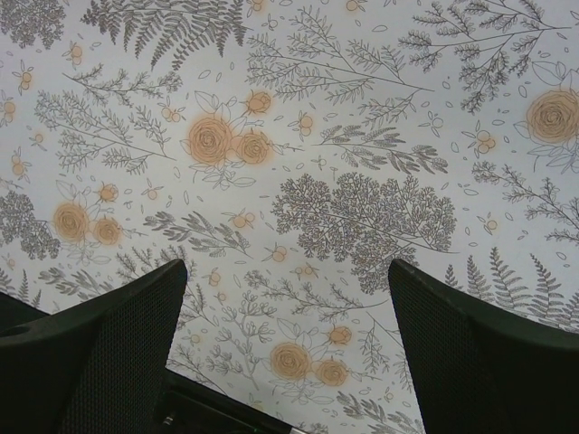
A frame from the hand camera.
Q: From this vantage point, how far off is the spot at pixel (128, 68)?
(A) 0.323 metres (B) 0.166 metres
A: (A) 0.323 metres
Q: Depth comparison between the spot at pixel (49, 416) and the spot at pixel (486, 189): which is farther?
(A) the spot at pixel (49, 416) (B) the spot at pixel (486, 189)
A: (B) the spot at pixel (486, 189)
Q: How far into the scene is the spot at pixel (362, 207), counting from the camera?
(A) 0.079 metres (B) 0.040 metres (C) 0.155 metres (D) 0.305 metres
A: (D) 0.305 metres
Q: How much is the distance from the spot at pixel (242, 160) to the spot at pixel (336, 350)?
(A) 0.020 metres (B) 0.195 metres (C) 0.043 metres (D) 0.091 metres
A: (B) 0.195 metres
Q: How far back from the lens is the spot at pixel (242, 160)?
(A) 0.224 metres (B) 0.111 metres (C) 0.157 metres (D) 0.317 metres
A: (D) 0.317 metres
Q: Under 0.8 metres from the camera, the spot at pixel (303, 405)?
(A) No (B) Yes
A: (B) Yes
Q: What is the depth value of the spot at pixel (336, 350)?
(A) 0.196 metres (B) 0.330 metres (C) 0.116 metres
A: (B) 0.330 metres
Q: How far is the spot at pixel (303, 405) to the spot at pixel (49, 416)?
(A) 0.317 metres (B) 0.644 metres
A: (A) 0.317 metres
